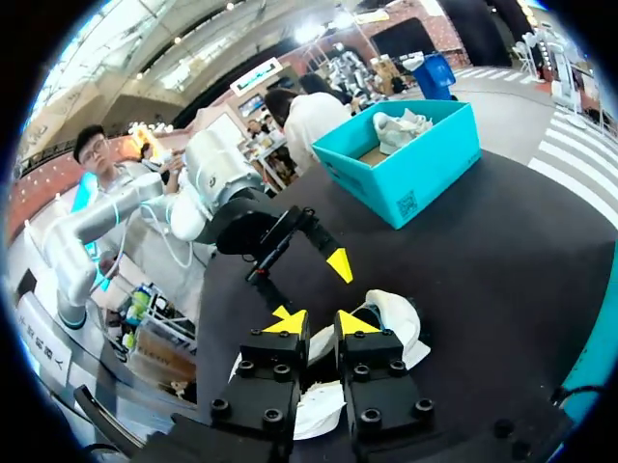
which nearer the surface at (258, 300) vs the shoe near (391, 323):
shoe near (391, 323)
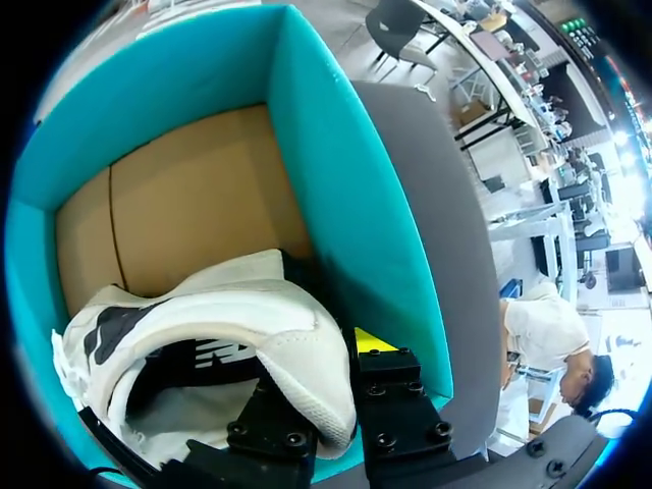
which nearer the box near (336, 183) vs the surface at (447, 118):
box near (336, 183)
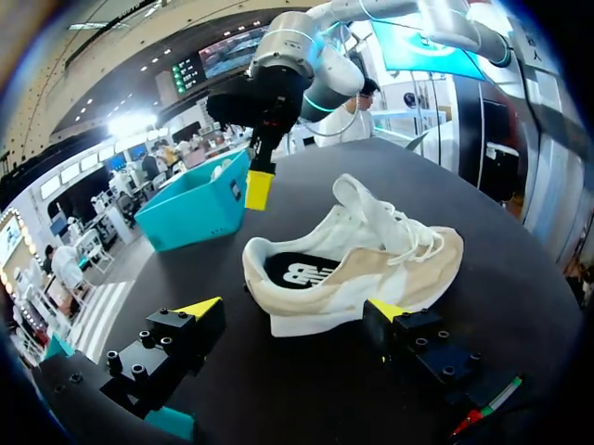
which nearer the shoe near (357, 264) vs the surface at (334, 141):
shoe near (357, 264)
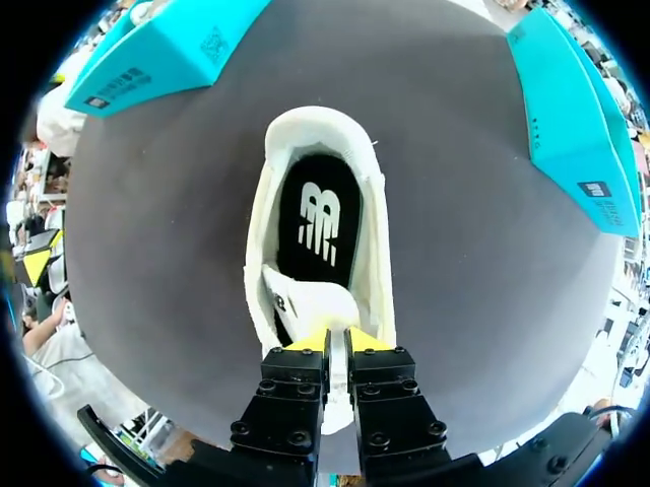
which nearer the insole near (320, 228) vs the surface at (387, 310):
surface at (387, 310)
